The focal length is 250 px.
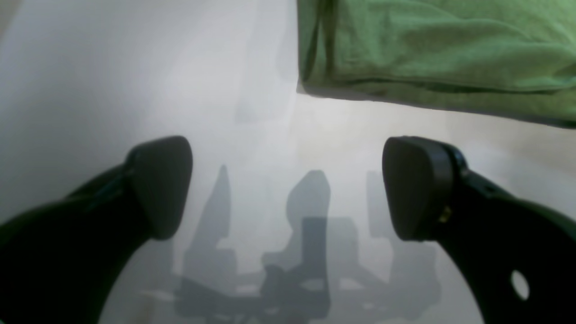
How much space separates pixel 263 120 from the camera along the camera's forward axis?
0.158 m

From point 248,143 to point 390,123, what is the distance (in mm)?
100

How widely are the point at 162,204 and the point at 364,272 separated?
0.460ft

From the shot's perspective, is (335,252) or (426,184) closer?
(426,184)

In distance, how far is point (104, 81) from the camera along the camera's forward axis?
14.6 cm

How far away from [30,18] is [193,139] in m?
0.118

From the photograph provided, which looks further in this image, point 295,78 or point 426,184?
point 295,78

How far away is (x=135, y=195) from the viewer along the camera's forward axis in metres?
0.063

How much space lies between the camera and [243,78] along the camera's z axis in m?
0.157

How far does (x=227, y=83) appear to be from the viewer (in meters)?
0.155

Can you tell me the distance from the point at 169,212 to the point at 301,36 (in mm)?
137

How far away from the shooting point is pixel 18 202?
137 millimetres

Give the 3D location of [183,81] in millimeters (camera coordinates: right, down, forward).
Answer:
(-68, -52, 152)

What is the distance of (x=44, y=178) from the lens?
140 mm

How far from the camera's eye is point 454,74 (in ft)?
0.523

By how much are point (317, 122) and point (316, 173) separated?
0.111ft

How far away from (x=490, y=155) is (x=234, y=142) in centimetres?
19.0

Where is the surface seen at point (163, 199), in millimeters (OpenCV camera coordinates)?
(-40, 11, 76)

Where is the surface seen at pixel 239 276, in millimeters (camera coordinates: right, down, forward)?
(-34, 71, 155)

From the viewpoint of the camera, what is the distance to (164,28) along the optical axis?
0.151m
